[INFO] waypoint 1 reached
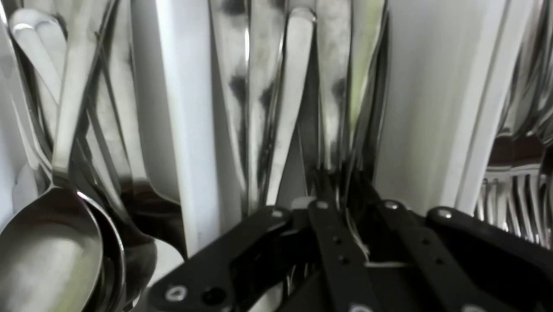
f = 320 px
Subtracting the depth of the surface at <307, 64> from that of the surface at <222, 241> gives -49 mm.
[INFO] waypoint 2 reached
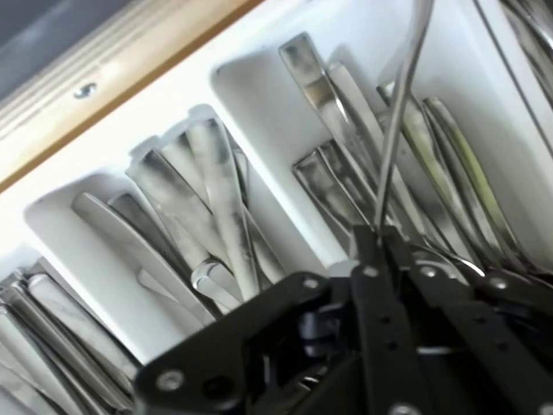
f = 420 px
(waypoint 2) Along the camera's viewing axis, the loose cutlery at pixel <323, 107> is 236 mm out.
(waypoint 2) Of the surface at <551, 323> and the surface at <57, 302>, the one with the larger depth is the surface at <57, 302>.
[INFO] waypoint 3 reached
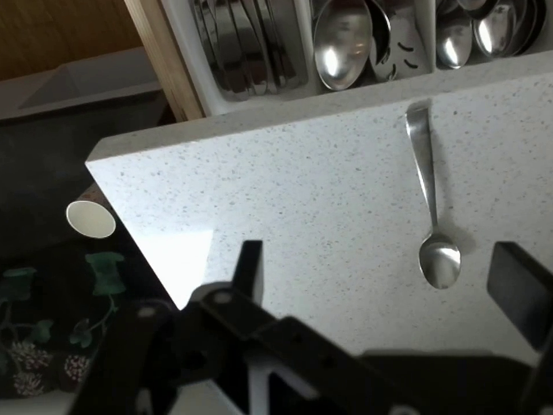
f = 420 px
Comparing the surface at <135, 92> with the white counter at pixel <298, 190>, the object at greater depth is the surface at <135, 92>.
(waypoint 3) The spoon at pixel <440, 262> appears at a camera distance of 416 mm.
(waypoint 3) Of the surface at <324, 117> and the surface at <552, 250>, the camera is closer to the surface at <324, 117>.
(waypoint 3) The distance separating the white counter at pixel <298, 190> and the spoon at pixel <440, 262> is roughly 165 mm.
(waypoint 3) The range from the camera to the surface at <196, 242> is 428 mm.
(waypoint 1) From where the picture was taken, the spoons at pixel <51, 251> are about 172 mm away.
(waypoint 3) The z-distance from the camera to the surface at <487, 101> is 316 mm.
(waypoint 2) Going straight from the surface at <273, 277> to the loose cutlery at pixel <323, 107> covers 105 mm.
